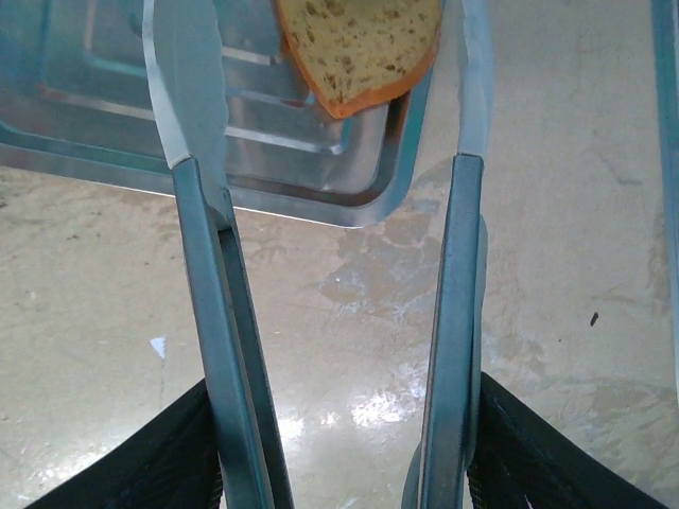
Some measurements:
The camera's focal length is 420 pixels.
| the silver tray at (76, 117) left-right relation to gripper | Left |
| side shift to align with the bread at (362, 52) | 0.008 m right |
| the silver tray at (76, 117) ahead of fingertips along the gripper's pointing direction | 0.169 m |
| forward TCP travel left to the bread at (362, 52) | 0.177 m |
